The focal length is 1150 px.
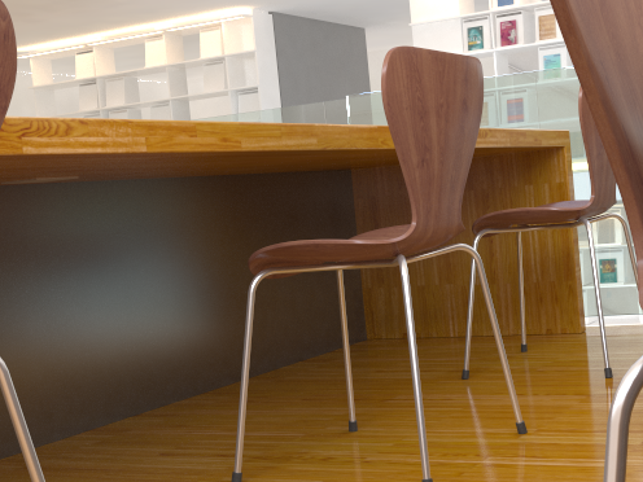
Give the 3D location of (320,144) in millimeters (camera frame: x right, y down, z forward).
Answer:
(0, -178, 2136)

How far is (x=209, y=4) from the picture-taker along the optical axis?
34.8 ft

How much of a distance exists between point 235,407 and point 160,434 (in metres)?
0.28

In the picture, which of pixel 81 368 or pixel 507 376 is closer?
pixel 507 376

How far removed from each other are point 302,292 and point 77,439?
106cm

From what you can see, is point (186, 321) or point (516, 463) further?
point (186, 321)

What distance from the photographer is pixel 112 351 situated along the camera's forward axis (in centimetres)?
269

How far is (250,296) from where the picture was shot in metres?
1.96

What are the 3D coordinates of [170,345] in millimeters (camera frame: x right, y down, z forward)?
(-372, 259, 2874)

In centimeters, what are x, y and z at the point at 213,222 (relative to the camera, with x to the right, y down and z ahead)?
(-28, -5, 306)

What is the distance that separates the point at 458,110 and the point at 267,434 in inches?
32.0

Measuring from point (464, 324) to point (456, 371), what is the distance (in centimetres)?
66

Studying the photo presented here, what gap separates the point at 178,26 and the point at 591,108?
10.9 meters

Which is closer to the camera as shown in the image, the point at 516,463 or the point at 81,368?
the point at 516,463

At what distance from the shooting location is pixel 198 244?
3.00 m

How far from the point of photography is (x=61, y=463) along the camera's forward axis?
7.50 feet

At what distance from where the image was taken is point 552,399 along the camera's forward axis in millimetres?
2403

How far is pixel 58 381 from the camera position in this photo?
2540 millimetres

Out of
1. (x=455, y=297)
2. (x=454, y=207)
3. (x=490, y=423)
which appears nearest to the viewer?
(x=454, y=207)

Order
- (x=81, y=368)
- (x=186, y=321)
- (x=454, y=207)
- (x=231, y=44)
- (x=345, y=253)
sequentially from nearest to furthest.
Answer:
(x=345, y=253) < (x=454, y=207) < (x=81, y=368) < (x=186, y=321) < (x=231, y=44)

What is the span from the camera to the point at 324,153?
229 cm

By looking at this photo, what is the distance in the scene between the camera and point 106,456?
90.5 inches

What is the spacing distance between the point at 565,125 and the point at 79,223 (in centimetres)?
157
